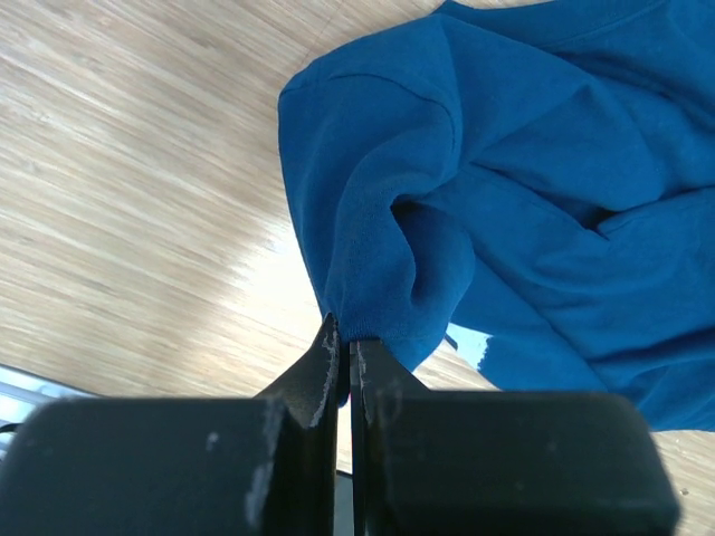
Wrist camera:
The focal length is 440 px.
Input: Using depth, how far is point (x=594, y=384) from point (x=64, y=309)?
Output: 15.2 inches
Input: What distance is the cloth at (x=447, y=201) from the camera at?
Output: 10.9 inches
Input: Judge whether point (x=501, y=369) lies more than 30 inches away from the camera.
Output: No
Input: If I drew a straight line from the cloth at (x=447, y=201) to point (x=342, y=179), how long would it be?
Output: 4.1 inches
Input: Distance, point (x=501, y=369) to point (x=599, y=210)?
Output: 5.3 inches
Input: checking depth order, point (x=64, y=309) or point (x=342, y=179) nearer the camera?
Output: Point (x=342, y=179)
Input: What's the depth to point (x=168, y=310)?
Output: 11.5 inches
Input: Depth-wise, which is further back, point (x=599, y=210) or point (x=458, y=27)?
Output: Point (x=599, y=210)
